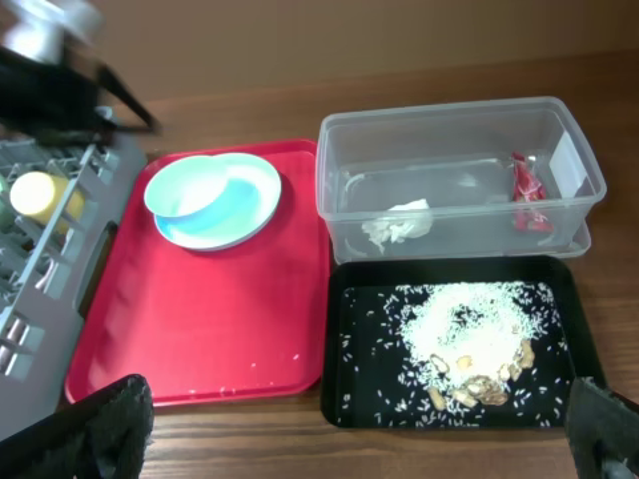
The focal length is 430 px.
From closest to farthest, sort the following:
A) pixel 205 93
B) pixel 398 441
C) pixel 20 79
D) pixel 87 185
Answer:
1. pixel 20 79
2. pixel 398 441
3. pixel 87 185
4. pixel 205 93

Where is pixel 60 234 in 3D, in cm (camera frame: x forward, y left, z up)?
(54.9, 31.1, 0.6)

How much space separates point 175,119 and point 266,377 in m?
0.54

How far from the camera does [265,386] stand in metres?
0.46

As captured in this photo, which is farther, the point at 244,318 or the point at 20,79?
the point at 244,318

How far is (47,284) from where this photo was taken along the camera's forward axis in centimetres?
50.9

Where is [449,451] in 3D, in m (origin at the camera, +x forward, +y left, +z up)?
(0.391, -0.121, -0.198)

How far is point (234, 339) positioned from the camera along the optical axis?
50.5 cm

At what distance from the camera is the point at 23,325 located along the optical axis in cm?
47.8

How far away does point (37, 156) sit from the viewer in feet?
2.43

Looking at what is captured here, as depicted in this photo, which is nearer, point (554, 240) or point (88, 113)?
point (88, 113)

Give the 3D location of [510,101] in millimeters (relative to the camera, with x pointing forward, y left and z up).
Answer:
(535, -247, 178)

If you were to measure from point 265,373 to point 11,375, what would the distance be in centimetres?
24.4

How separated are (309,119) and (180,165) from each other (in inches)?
9.16

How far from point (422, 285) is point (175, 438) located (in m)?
0.31

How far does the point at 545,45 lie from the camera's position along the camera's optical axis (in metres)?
0.73

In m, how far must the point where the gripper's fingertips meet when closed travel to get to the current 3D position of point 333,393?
0.36

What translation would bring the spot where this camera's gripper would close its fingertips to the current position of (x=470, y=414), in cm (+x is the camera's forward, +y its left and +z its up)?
(31.0, -13.8, -13.5)

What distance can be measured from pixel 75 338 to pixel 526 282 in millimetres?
533

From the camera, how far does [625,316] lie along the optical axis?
0.44m

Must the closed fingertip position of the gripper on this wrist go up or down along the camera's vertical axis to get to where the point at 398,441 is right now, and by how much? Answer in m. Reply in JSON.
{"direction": "down", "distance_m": 0.158}

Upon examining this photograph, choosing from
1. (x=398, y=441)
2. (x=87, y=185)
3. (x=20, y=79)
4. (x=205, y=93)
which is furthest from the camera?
(x=205, y=93)

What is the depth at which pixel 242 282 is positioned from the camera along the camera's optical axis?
1.812 feet

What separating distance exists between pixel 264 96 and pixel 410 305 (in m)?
0.51

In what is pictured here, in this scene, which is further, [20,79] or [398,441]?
[398,441]

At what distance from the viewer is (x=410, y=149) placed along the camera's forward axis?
1.970 ft

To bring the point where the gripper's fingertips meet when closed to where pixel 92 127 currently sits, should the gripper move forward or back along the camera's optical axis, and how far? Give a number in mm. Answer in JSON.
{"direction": "forward", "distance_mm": 284}
